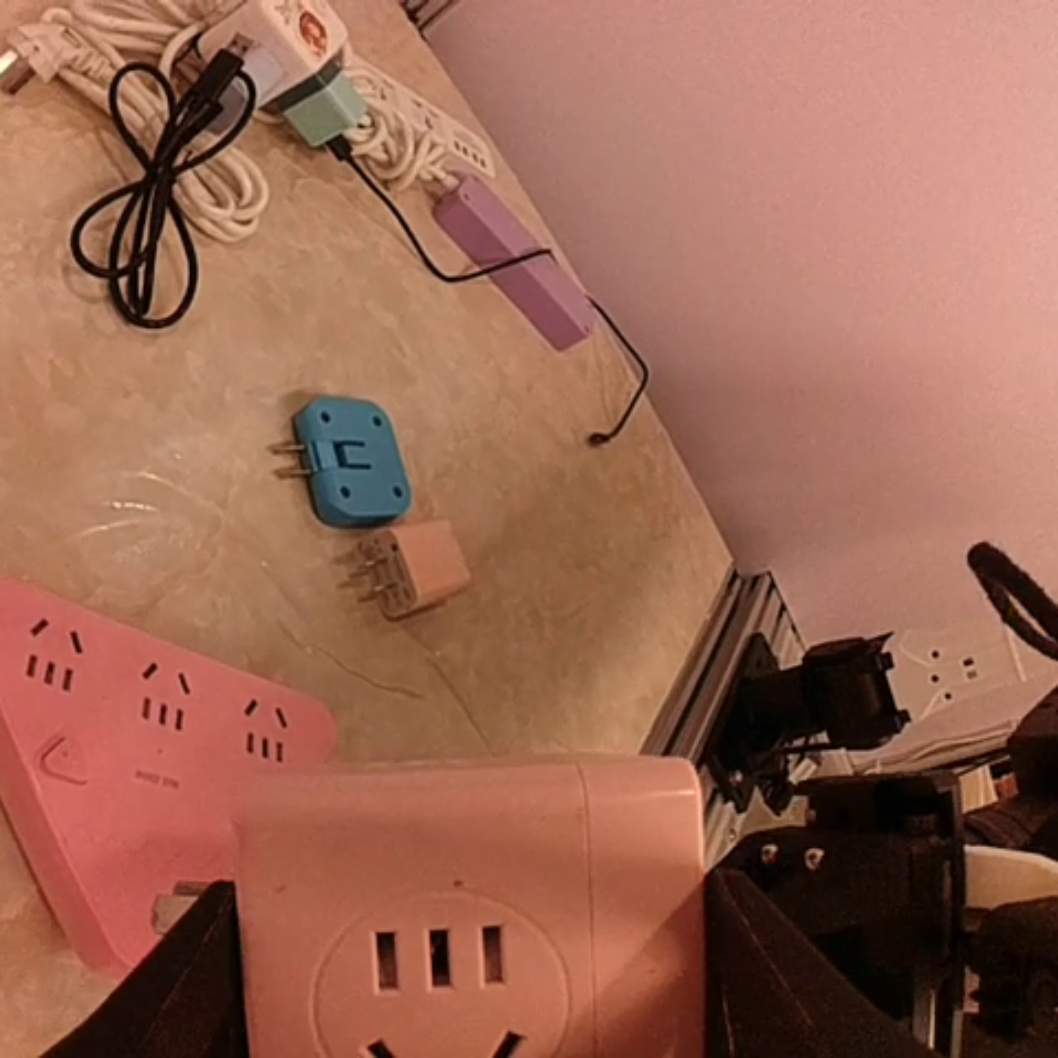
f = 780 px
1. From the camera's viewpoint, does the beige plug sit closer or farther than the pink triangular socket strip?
farther
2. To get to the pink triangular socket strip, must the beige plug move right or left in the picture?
left
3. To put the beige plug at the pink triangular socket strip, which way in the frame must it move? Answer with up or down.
down
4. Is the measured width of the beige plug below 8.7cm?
yes
